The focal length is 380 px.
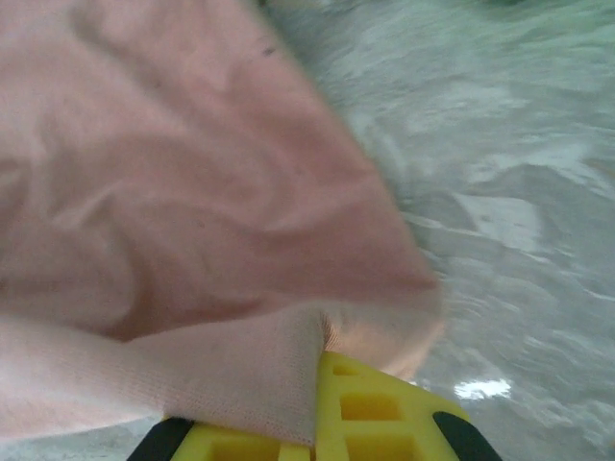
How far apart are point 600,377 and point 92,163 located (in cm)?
23.8

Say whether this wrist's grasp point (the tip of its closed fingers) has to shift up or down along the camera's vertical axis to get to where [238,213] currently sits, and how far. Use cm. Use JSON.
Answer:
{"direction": "up", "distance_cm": 4.3}

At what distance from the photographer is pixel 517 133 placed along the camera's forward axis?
0.148 metres

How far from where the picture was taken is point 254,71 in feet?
0.497

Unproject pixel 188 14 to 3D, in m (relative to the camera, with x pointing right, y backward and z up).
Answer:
(-0.052, -0.162, 0.094)

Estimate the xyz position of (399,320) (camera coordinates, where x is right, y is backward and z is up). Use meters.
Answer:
(0.035, -0.144, -0.034)

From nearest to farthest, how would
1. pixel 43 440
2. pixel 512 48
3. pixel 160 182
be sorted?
pixel 512 48
pixel 160 182
pixel 43 440

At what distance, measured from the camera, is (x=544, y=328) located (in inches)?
5.92

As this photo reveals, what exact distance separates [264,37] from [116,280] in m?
0.126

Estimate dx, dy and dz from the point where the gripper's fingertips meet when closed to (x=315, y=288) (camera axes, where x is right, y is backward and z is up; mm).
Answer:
(2, -64, 11)

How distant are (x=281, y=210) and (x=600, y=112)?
12.9 centimetres

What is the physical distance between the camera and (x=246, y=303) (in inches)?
6.37

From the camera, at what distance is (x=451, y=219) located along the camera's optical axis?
15.5cm

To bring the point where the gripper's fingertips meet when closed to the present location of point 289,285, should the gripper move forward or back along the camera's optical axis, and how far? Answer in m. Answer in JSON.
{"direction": "forward", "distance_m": 0.067}

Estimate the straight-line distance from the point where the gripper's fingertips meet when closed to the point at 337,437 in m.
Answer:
0.036

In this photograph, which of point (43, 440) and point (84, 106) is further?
point (43, 440)

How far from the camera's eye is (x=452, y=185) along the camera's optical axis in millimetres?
154

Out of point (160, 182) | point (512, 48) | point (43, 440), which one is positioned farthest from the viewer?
point (43, 440)

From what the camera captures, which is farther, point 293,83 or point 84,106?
point 84,106

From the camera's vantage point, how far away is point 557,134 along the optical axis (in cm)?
14.5

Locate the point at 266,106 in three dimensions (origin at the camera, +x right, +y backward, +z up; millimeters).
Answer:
(-17, -154, 51)

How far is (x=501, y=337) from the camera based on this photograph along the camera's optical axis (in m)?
0.154

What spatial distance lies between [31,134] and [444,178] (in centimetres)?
19.4

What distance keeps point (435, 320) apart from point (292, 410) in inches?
4.36

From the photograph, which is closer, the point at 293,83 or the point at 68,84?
the point at 293,83

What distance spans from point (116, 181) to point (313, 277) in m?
0.103

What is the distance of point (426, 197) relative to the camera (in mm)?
157
